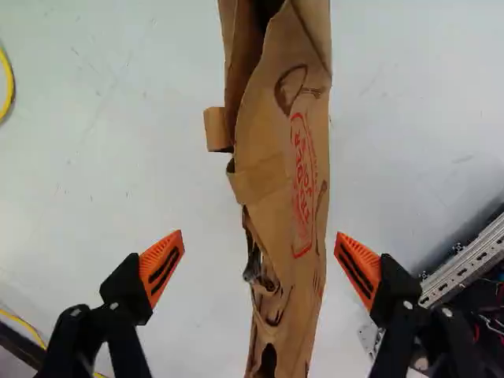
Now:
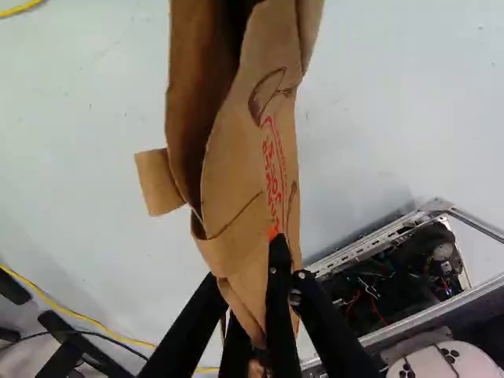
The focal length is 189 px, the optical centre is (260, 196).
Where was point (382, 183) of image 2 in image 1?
[463, 171]
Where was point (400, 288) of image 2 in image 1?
out of view
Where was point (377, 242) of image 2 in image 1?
[484, 255]
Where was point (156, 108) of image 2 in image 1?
[154, 178]
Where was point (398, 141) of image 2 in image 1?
[469, 111]
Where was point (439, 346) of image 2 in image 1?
out of view
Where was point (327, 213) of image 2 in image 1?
[396, 231]
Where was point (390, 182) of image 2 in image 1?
[474, 167]
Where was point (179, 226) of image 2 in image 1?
[220, 293]
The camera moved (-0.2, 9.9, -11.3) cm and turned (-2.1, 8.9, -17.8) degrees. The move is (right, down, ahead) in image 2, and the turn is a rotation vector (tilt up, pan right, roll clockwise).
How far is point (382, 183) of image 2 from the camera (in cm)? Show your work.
Match in image 1: (463, 171)
Lens distortion: too large to triangulate
Estimated depth: about 57.1 cm
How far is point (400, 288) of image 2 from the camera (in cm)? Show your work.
Match in image 1: out of view, so can't triangulate
Estimated depth: about 50.7 cm
